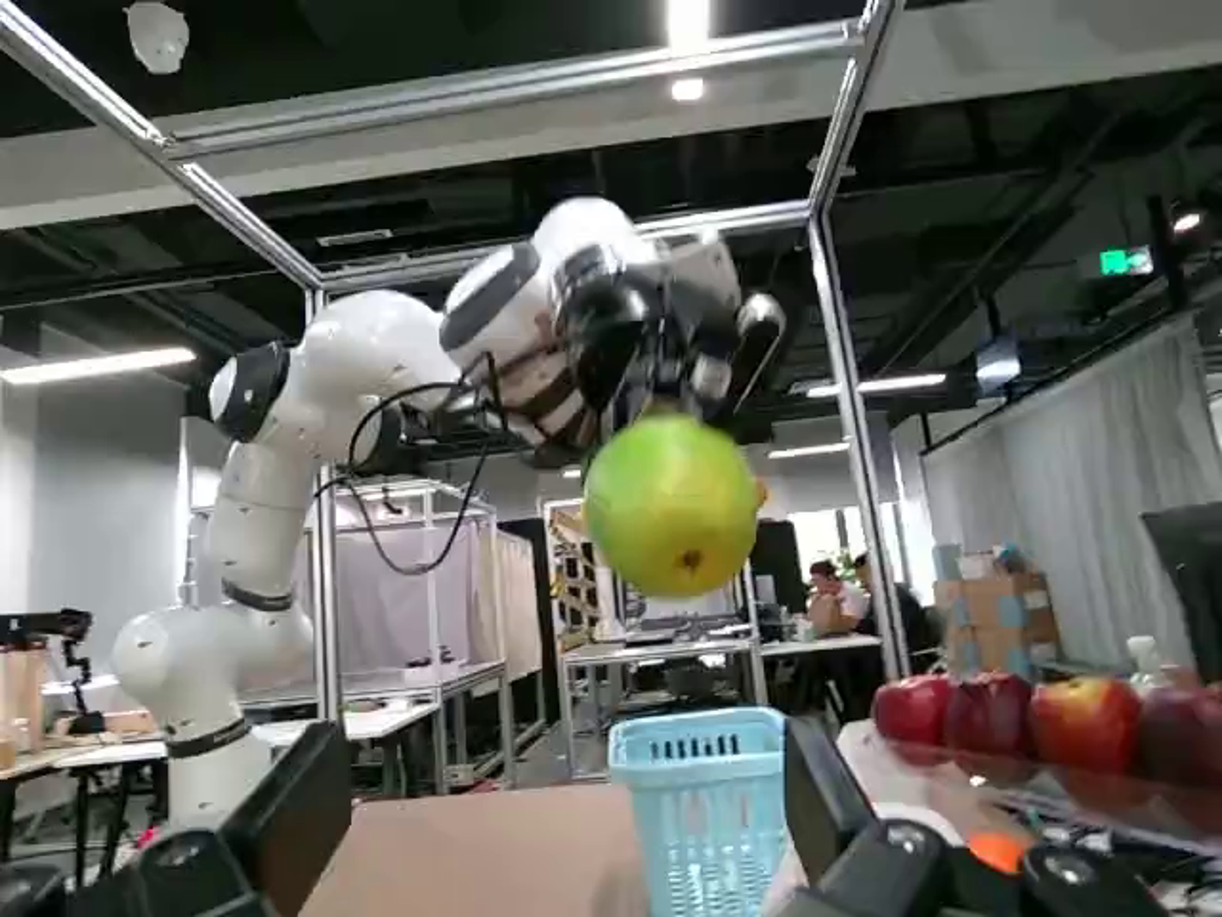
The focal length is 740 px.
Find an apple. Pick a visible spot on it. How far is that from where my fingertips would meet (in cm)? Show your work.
Where the fingertips would meet: pixel (573, 721), depth ≈ 15.6 cm
Apple: pixel (909, 705), depth ≈ 62.7 cm
Forward = object depth - fingertip depth = 62.7 - 15.6 = 47.1 cm
Right of the fingertips ≈ 26.1 cm
Down from the fingertips ≈ 15.3 cm
Distance = √(forward² + right² + down²) = √(47.1² + 26.1² + 15.3²) = 56.0 cm
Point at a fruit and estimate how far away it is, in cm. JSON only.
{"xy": [673, 497], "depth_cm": 32.0}
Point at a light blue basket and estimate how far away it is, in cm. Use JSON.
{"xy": [701, 774], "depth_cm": 75.6}
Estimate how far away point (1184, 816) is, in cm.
42.2
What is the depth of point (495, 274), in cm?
45.4
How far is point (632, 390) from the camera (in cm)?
40.0
